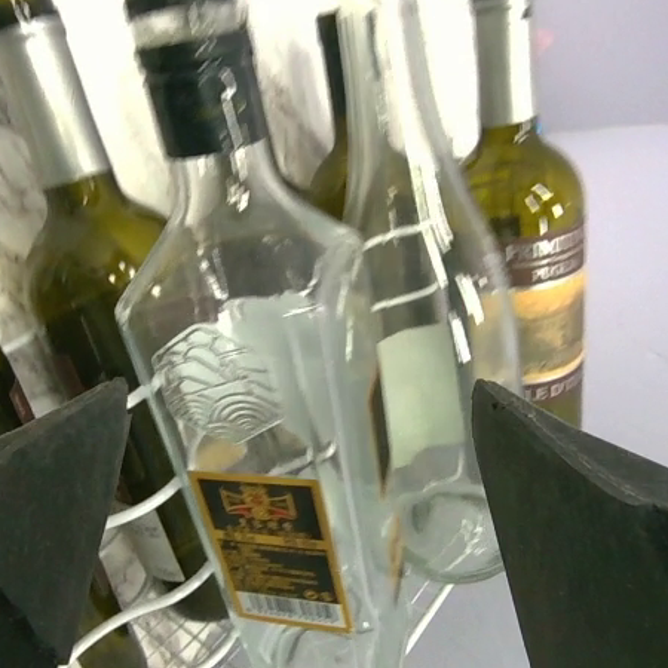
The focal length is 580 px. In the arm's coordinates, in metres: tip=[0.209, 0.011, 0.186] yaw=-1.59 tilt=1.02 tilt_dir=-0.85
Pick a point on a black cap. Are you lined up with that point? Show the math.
Black cap: at (8, 8)
Going straight down, the gripper lands at: (222, 370)
Error right in the image ~ -0.002 m
Error up in the image ~ 0.113 m
Image right, in the arm's axes = (cos(yaw), sin(yaw)) = (cos(-1.59), sin(-1.59)) = (-0.019, -1.000)
Image up, in the arm's axes = (-sin(yaw), cos(yaw)) = (1.000, -0.019)
Move = error right * image right + error up * image up = -0.002 * (-0.019, -1.000) + 0.113 * (1.000, -0.019) = (0.113, 0.000) m
Goal = tip + move = (0.209, 0.011) + (0.113, 0.000) = (0.322, 0.011) m
Distance to move = sqrt(0.113**2 + 0.000**2) = 0.113 m
Lined up (within 0.02 m)? 0.113 >= 0.02, so no
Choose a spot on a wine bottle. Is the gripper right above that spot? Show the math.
Wine bottle: at (526, 186)
Going straight down, the gripper lands at: (222, 370)
Error right in the image ~ 0.194 m
Error up in the image ~ 0.045 m
Image right, in the arm's axes = (cos(yaw), sin(yaw)) = (cos(-1.59), sin(-1.59)) = (-0.019, -1.000)
Image up, in the arm's axes = (-sin(yaw), cos(yaw)) = (1.000, -0.019)
Move = error right * image right + error up * image up = 0.194 * (-0.019, -1.000) + 0.045 * (1.000, -0.019) = (0.041, -0.195) m
Goal = tip + move = (0.209, 0.011) + (0.041, -0.195) = (0.250, -0.184) m
Distance to move = sqrt(0.041**2 + (-0.195)**2) = 0.199 m
Lined up (within 0.02 m)? 0.199 >= 0.02, so no
